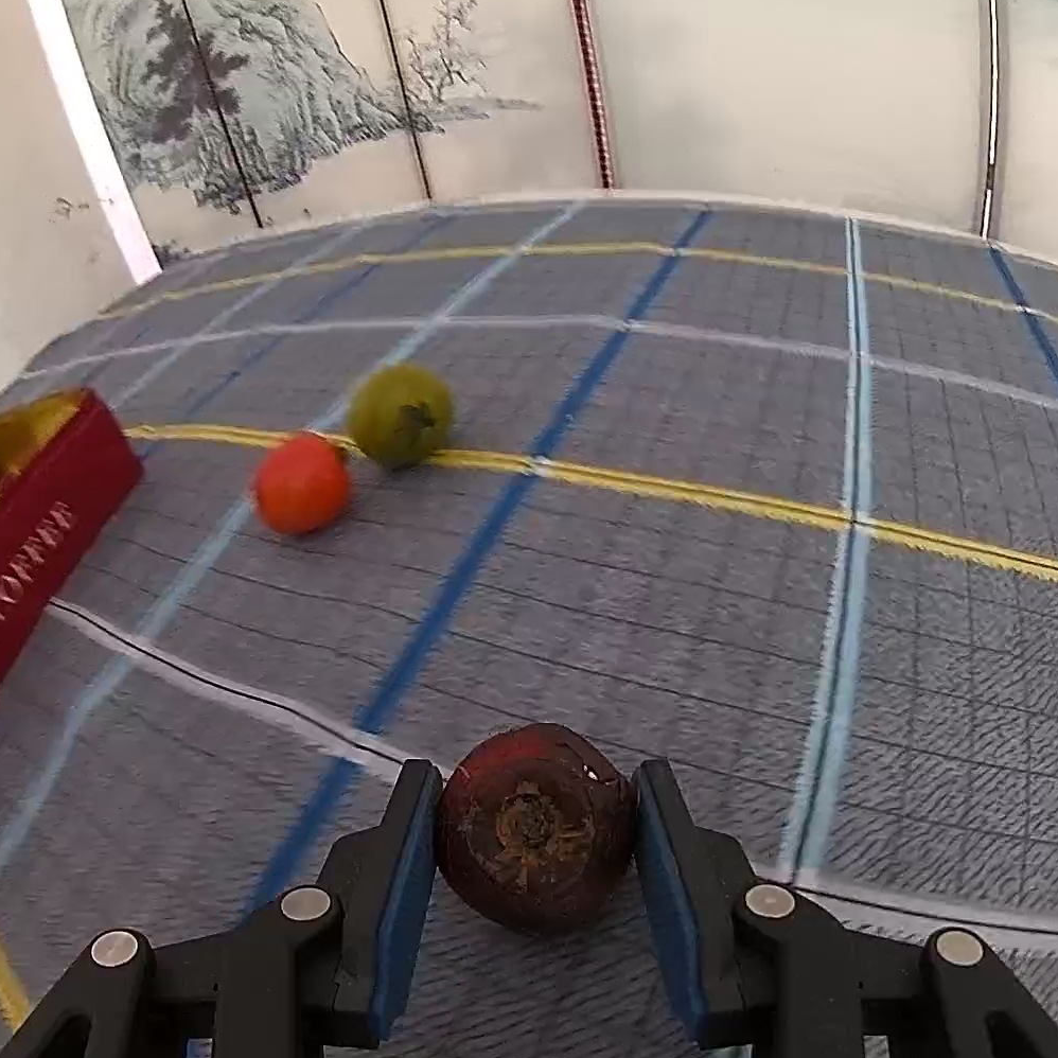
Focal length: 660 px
Question: right or left: where does the dark maroon wrinkled fruit at [535, 827] have to go to get to the red fruit at [300, 487]?
[A] right
[B] left
Answer: [B] left

Question: With the gripper fingers opening to 8 centimeters, is the green fruit at [400, 410] narrow enough to fit between them?
[A] No
[B] Yes
Answer: [B] Yes

Question: Measured from the camera, is the red fruit at [300, 487] closer or farther than the dark maroon wrinkled fruit at [535, 827]?
[A] farther
[B] closer
Answer: [A] farther

Question: Work out the camera-relative left/right, up/down and forward/back move that takes the dark maroon wrinkled fruit at [535, 827] to the spot where the green fruit at [400, 410] is.
[A] 4.5 centimeters to the left; 10.2 centimeters up; 10.5 centimeters forward
[B] 4.5 centimeters to the left; 10.2 centimeters down; 10.5 centimeters forward
[C] 4.5 centimeters to the right; 10.2 centimeters down; 10.5 centimeters forward
[D] 4.5 centimeters to the right; 10.2 centimeters up; 10.5 centimeters forward
Answer: [A] 4.5 centimeters to the left; 10.2 centimeters up; 10.5 centimeters forward

Question: For moving the dark maroon wrinkled fruit at [535, 827] to the red fruit at [300, 487], state the direction in the image: up or down.
[A] down
[B] up
Answer: [B] up

